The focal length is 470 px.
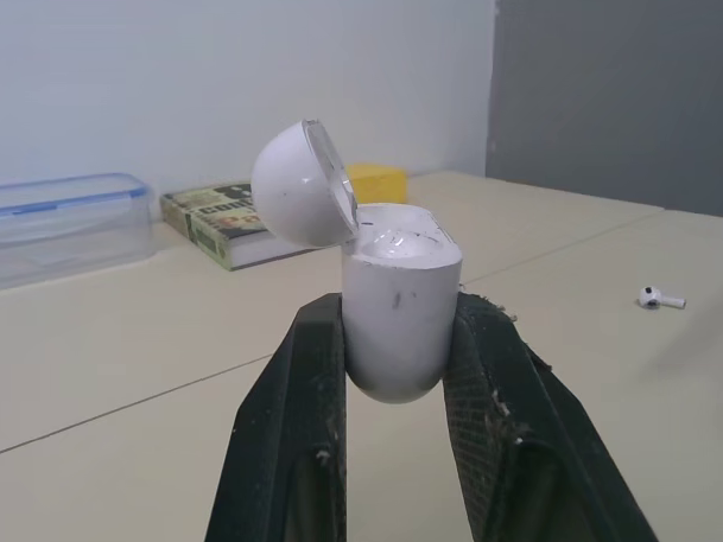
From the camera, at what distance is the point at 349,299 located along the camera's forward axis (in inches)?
3.16

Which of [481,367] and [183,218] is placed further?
[183,218]

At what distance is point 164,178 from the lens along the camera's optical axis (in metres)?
0.595

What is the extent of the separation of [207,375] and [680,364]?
0.935 ft

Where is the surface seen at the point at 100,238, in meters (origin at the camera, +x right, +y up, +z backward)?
(-0.254, 0.031, -0.446)

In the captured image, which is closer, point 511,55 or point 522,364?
point 522,364

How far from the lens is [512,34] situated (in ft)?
2.728

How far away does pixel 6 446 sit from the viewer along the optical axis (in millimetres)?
225

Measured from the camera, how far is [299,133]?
7.3 cm

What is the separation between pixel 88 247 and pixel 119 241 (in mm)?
28

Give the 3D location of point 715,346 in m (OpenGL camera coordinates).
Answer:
(0.225, -0.048, -0.295)

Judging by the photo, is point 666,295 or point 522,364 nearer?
point 522,364

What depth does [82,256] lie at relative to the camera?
44.1cm

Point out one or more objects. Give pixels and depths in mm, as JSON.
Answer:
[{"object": "lid", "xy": [303, 184], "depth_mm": 70}, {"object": "earbud case", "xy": [401, 306], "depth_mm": 75}]

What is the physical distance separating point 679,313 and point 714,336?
1.31 inches

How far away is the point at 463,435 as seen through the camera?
0.074 metres

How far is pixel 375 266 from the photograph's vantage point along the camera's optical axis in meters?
0.074

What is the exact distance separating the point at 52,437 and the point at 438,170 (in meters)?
0.771
